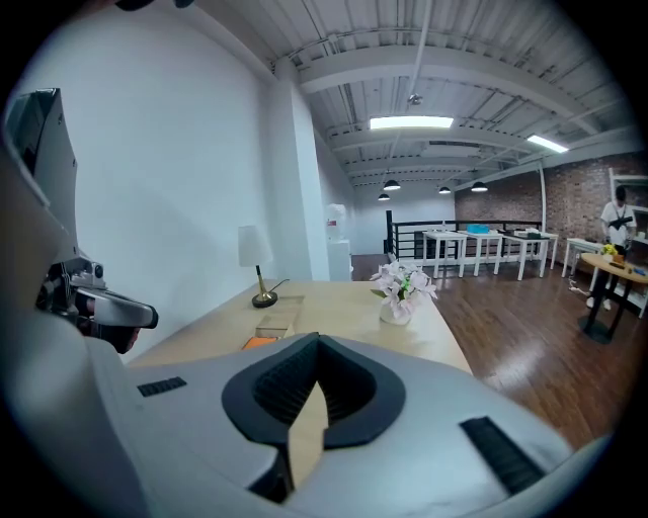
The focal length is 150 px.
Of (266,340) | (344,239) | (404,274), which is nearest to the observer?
(266,340)

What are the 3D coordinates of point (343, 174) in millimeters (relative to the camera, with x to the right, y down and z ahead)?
(619, -2388, 4073)

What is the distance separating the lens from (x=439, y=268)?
252.2 cm

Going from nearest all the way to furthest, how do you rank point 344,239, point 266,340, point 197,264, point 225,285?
1. point 266,340
2. point 197,264
3. point 225,285
4. point 344,239

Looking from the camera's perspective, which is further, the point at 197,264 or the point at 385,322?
the point at 197,264

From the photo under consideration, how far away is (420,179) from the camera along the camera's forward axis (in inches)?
159.35

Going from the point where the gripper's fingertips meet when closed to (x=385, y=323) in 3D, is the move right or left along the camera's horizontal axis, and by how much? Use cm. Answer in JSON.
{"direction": "right", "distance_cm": 22.2}

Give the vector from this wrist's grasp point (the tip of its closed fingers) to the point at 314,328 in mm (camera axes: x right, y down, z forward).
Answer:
(-21, 198, 402)

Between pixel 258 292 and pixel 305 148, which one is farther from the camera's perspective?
pixel 305 148

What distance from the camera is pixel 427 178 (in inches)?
152.87

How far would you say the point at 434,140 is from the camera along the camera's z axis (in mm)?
2039

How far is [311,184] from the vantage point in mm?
1325

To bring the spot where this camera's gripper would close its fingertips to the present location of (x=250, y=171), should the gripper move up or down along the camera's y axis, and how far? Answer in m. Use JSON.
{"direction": "up", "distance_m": 0.644}

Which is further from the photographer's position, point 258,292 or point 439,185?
point 439,185

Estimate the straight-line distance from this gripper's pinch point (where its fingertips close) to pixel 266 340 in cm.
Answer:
33.3

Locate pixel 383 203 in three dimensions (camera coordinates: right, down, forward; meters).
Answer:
(1.962, -1.720, 4.585)

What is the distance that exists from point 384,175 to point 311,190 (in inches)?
159.68

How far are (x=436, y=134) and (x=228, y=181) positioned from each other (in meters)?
3.411

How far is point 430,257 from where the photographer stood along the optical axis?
9.379 ft

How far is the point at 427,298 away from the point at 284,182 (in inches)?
48.38

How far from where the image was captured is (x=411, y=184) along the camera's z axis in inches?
164.87

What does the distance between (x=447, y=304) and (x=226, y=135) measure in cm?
258.6

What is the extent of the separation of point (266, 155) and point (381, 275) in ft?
4.063

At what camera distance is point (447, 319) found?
4.158 feet

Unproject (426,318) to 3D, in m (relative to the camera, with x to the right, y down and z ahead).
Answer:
(0.365, 0.214, 0.453)

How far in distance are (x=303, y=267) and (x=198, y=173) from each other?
97.3 centimetres

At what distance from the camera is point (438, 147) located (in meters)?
2.350
